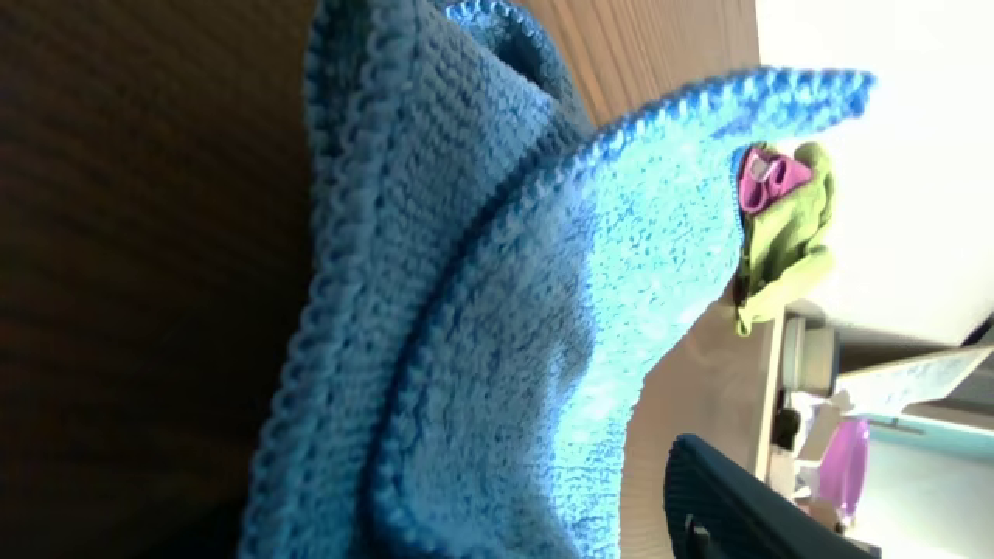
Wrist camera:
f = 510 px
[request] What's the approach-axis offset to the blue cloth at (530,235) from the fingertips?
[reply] 1.1 cm
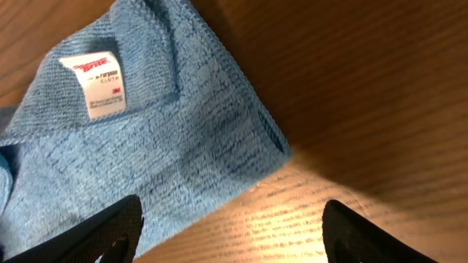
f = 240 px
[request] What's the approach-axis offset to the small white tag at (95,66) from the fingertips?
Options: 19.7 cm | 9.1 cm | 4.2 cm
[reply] 4.2 cm
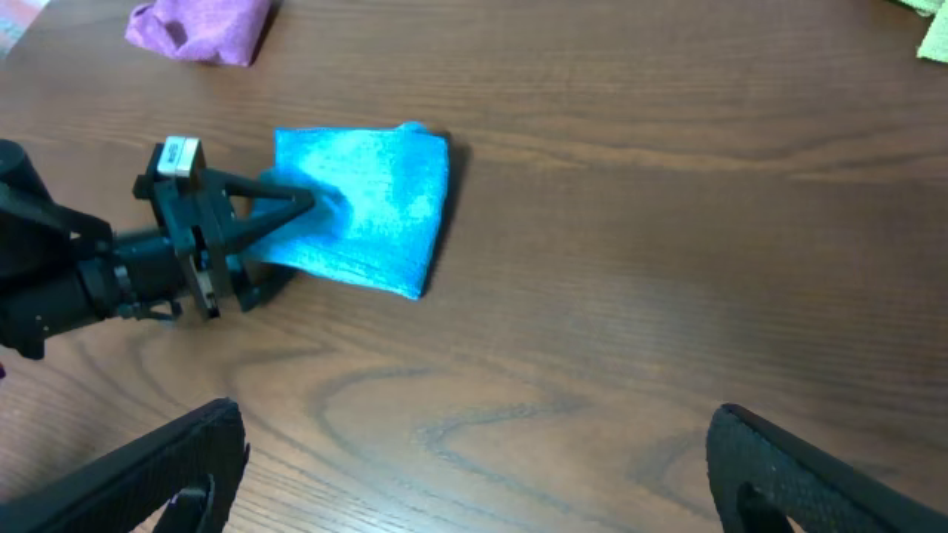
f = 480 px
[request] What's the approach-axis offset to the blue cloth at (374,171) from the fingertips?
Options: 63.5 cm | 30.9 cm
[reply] 30.9 cm
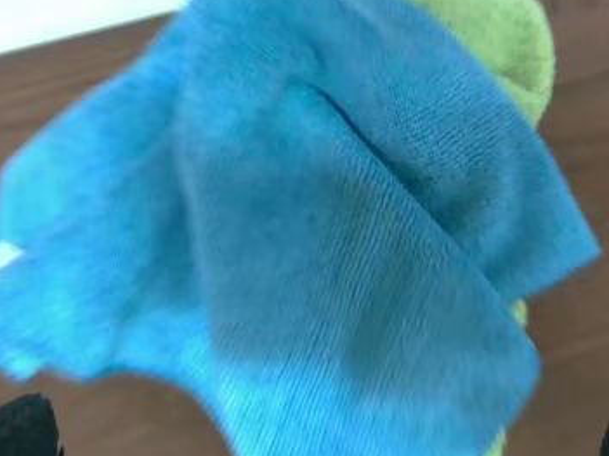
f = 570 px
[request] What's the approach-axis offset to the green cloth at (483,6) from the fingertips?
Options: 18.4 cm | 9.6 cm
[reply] 18.4 cm
